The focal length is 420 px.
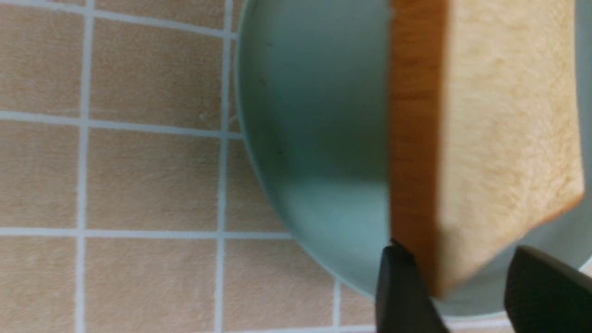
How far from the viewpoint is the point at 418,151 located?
0.11 m

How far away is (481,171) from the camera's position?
118 millimetres

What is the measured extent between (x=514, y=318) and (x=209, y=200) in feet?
0.35

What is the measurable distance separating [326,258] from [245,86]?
0.07m

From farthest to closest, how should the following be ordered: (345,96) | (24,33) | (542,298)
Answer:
(345,96) → (24,33) → (542,298)

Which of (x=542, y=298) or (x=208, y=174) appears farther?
(x=208, y=174)

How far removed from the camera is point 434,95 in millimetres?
109

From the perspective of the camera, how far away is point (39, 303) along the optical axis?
0.467ft

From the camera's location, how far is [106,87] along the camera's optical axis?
14.8cm

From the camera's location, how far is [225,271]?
0.531ft

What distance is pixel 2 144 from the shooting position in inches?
5.44

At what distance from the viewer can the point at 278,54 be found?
0.531ft

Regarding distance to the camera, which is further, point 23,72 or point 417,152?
point 23,72

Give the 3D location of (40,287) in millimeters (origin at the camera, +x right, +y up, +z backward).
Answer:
(-88, -40, -142)

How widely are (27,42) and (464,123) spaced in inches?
5.58

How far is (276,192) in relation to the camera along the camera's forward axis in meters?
0.16

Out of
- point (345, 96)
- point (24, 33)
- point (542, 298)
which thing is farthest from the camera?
point (345, 96)

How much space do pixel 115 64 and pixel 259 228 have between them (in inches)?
3.16

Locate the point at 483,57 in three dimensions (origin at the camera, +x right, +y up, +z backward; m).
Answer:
(0.052, 0.032, -0.119)

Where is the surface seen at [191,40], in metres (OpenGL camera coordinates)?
(-0.041, 0.049, -0.158)

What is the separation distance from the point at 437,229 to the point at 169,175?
3.83 inches

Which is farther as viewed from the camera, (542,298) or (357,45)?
(357,45)

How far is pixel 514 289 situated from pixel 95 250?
0.434ft
